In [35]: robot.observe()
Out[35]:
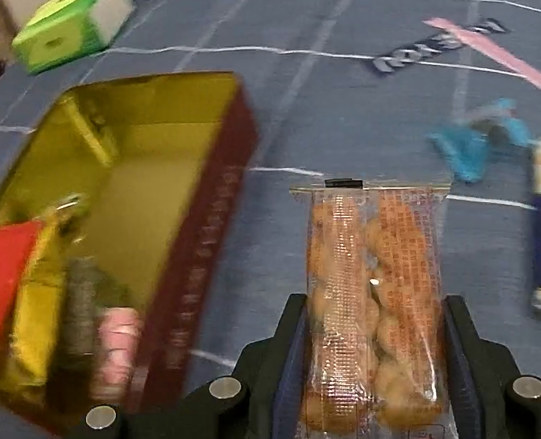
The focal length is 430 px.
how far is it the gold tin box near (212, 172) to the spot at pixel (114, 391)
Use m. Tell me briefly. 0.126 m or so.
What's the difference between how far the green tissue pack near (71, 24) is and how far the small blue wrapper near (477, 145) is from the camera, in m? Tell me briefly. 0.195 m more distance.
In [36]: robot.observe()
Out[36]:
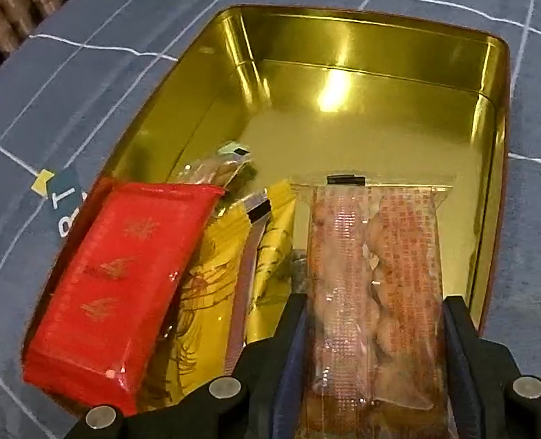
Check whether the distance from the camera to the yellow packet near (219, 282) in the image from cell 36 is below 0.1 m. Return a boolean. False
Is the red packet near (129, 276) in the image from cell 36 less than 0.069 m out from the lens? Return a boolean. False
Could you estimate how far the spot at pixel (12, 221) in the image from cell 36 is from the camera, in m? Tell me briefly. 0.268 m, roughly.
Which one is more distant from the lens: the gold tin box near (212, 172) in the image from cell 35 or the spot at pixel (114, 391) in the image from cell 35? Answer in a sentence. It's the gold tin box near (212, 172) in the image from cell 35.
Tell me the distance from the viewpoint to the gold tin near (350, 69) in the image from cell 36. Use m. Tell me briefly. Somewhere near 0.254 m.
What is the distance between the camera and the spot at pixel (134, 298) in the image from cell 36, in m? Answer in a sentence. The spot at pixel (134, 298) in the image from cell 36 sits about 0.156 m away.
